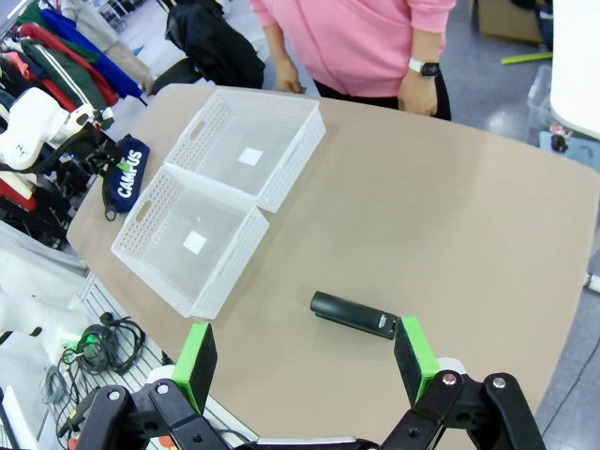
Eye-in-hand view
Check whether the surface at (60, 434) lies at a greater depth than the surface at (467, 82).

No

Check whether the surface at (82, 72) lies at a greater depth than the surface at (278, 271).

Yes

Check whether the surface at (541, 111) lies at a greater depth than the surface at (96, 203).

Yes

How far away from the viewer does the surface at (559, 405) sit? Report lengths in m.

0.911 meters or so.

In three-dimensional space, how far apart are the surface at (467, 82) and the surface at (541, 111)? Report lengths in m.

Roughly 0.489 meters in a straight line.

